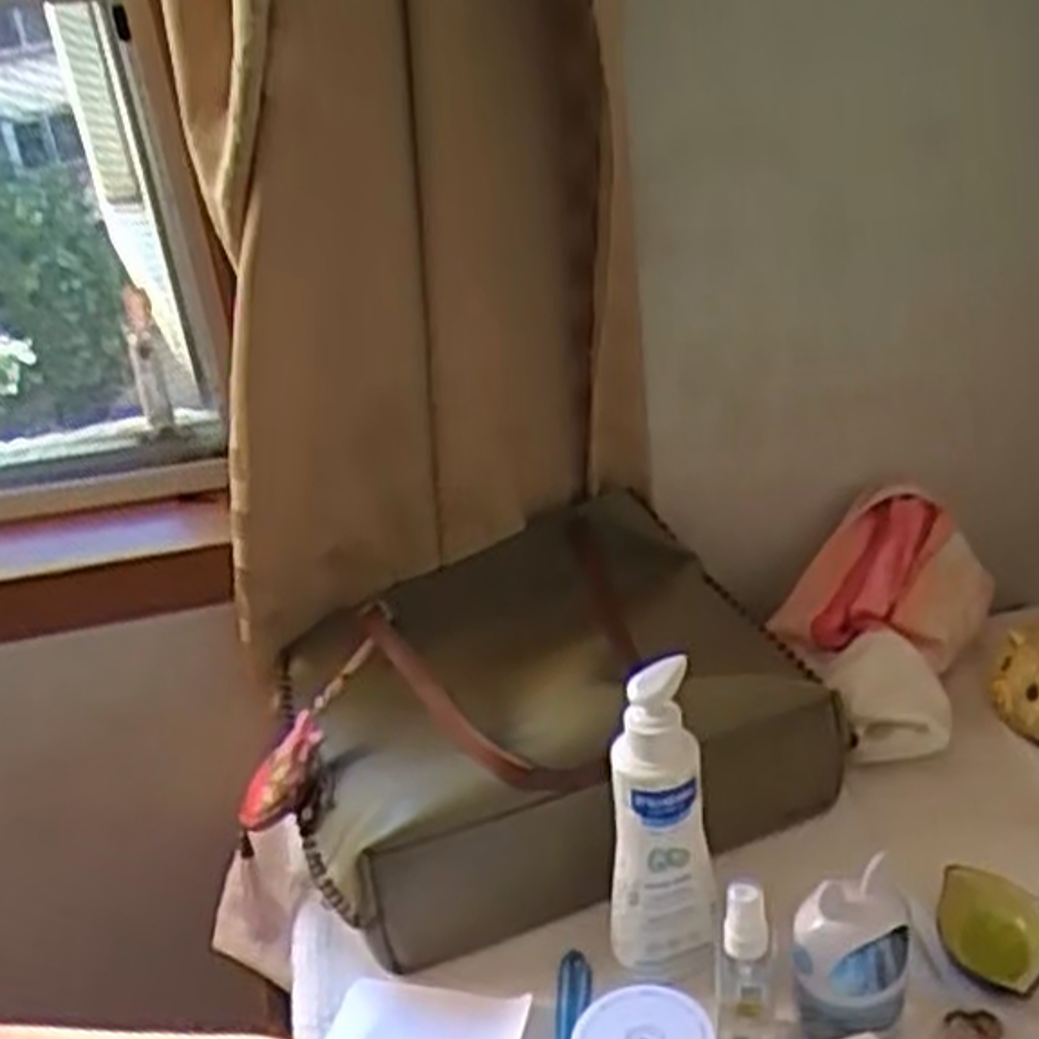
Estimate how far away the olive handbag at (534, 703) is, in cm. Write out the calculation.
Edges: (308, 882), (817, 680)
Real size ≈ 36.8 cm
Size in pixels = √((817 − 308)² + (882 − 680)²) = 548 px
Focal length ≈ 1350 px
Distance = focal length × real size / size in pixels = 1350 × 36.8 / 548 = 90.7 cm
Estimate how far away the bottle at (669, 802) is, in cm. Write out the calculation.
Edges: (664, 658), (662, 981)
Real size ≈ 18.3 cm
Size in pixels = √((664 − 662)² + (981 − 658)²) = 323 px
Distance = focal length × real size / size in pixels = 1350 × 18.3 / 323 = 76.5 cm
